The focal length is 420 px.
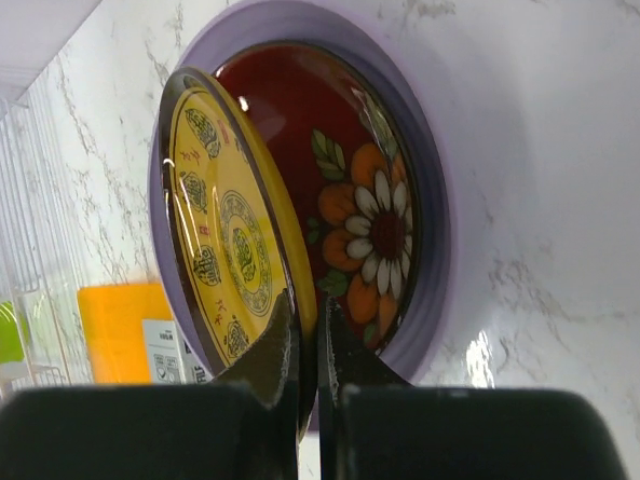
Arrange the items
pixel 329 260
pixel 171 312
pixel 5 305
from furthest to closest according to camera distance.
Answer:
1. pixel 5 305
2. pixel 171 312
3. pixel 329 260

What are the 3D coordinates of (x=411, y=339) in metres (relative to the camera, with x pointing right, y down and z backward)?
(0.033, 0.036, -0.152)

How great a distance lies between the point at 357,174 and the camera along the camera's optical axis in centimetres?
17.2

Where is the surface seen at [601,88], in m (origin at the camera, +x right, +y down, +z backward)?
(0.085, -0.046, -0.127)

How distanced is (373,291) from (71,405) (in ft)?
0.475

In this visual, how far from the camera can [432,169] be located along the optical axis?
0.145 metres

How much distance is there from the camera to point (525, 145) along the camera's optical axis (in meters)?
0.143

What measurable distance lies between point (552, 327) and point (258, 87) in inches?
5.97

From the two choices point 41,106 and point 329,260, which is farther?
point 41,106

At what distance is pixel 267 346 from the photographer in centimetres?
9.7

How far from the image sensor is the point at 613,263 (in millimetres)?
131

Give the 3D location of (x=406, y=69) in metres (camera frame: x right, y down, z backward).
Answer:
(0.034, -0.067, -0.167)

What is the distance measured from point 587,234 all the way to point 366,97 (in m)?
0.087

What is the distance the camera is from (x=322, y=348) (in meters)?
0.096

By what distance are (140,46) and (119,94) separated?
0.048 metres

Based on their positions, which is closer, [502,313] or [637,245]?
[637,245]

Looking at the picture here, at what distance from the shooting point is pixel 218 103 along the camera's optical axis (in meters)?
0.139

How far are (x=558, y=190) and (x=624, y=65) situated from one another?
39 mm

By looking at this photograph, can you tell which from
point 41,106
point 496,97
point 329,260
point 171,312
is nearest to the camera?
point 496,97

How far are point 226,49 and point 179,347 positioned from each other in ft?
0.607

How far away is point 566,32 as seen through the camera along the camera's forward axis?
131mm

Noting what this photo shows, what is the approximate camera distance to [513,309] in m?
0.153
